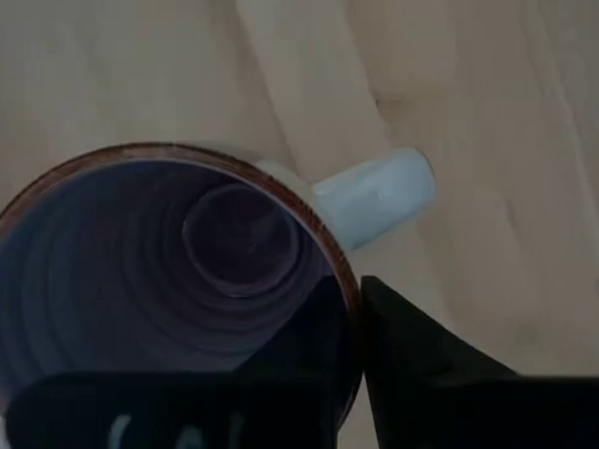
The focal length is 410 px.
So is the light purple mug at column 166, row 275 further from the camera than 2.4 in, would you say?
Yes
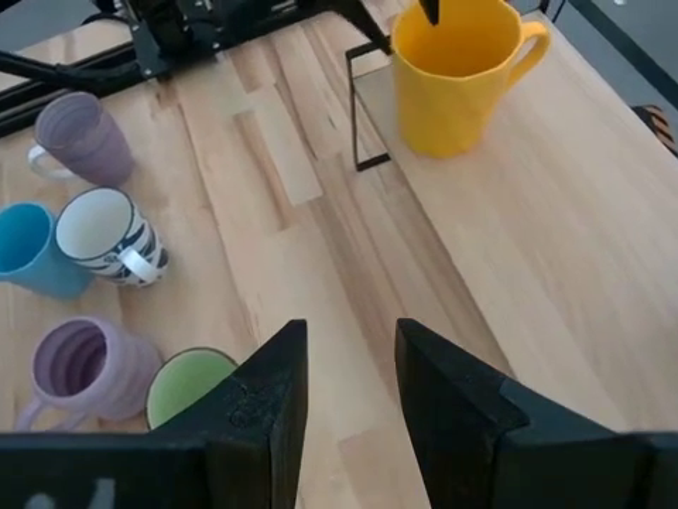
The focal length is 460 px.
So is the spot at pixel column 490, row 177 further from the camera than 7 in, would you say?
Yes
